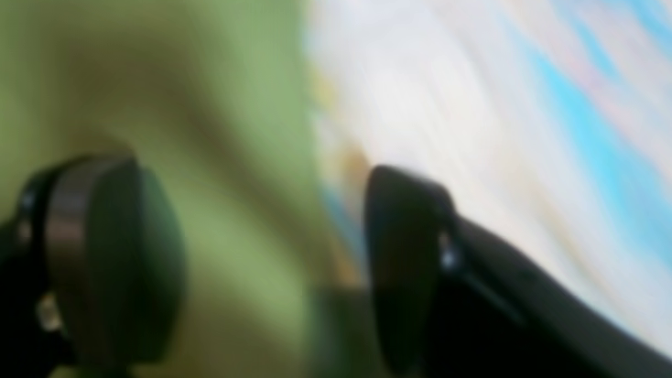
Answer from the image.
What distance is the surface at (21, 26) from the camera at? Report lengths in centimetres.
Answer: 11.1
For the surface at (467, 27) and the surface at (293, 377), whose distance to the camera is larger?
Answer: surface at (467, 27)
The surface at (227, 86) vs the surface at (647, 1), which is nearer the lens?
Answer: surface at (227, 86)
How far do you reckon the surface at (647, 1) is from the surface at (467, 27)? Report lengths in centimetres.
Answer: 4.7
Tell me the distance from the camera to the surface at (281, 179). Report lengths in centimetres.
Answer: 11.6
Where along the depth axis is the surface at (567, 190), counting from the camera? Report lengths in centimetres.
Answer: 13.7
